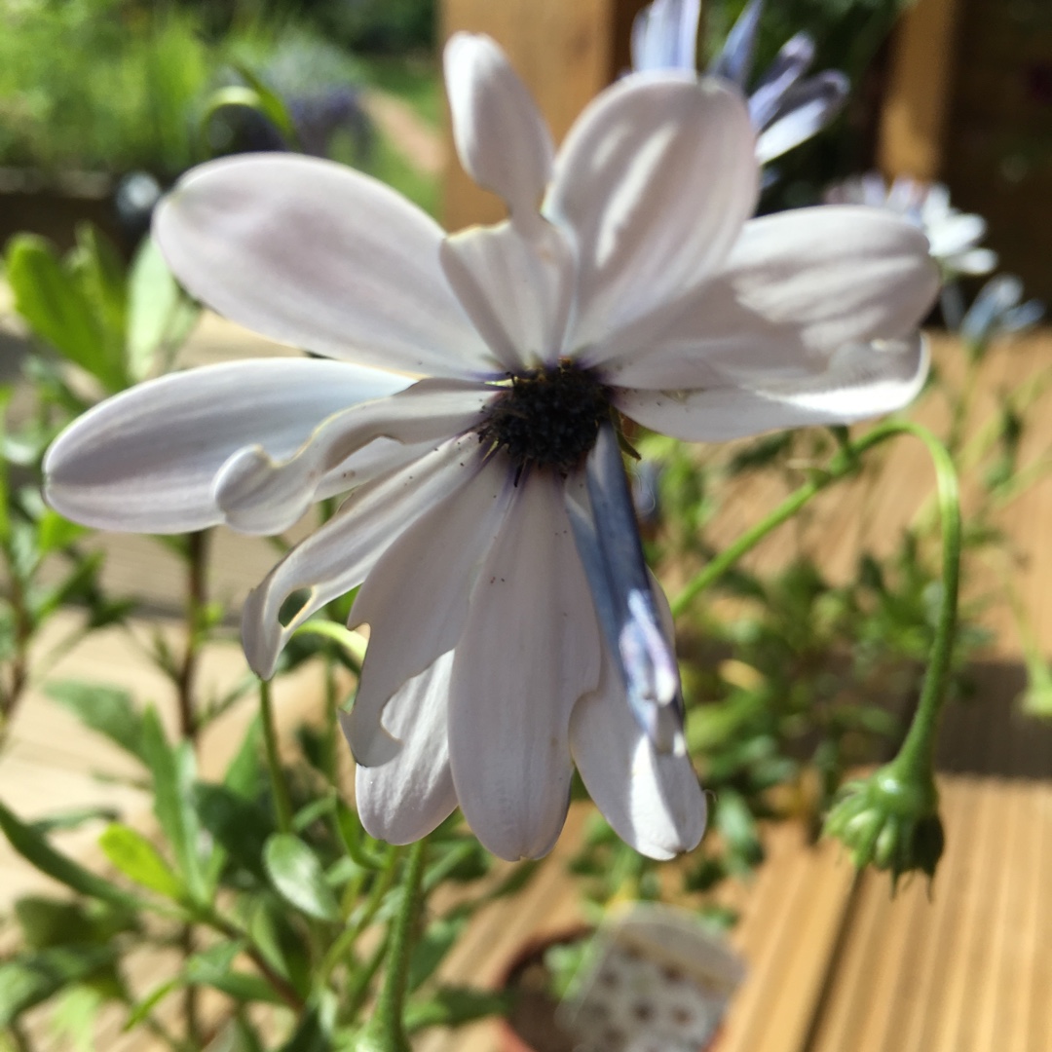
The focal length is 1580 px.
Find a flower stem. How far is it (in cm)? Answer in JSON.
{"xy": [950, 568], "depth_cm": 13.0}
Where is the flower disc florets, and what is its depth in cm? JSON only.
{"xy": [547, 418], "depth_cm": 12.4}
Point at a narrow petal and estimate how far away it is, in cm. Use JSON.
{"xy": [522, 679], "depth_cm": 12.2}
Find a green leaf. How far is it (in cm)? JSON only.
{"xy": [175, 801], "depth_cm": 18.0}
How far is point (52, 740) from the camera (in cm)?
31.0
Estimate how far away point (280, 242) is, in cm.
10.8
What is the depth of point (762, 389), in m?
0.12
